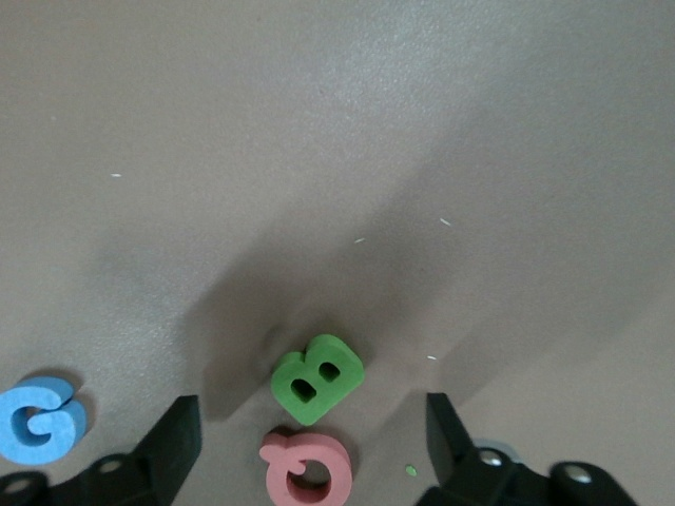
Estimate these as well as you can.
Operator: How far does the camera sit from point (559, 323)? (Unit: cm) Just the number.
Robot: 15.3
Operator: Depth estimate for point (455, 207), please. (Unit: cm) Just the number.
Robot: 14.4
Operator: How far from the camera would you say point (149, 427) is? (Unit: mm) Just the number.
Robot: 156
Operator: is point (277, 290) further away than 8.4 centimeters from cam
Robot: yes
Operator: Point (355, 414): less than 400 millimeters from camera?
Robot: yes
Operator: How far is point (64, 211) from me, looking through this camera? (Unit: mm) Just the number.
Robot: 142
